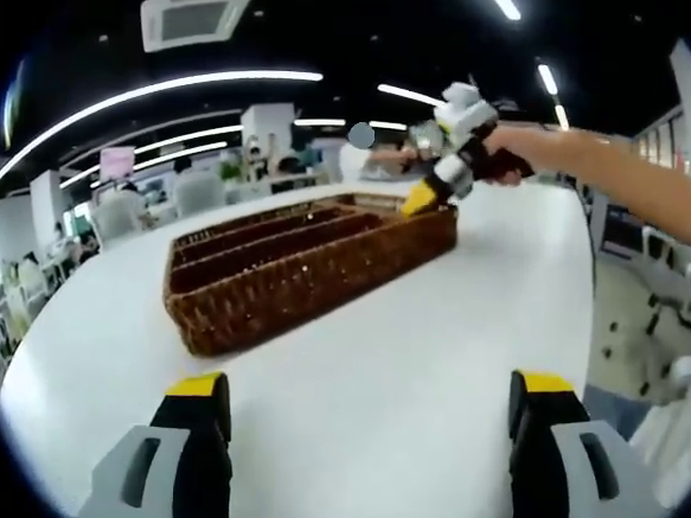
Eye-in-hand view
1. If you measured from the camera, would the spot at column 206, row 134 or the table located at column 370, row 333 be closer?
the table located at column 370, row 333
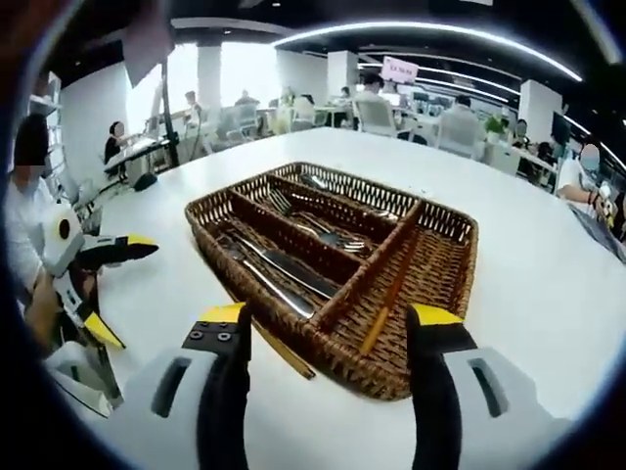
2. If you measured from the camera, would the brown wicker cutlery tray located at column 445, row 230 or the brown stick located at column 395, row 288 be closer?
the brown stick
